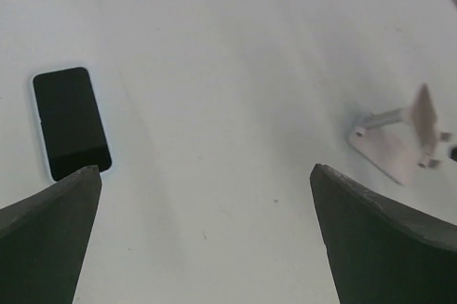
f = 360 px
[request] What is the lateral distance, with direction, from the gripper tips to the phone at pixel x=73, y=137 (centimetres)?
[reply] 15.9cm to the left or so.
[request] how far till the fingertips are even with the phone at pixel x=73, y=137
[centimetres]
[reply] The phone at pixel x=73, y=137 is 18.3cm ahead.
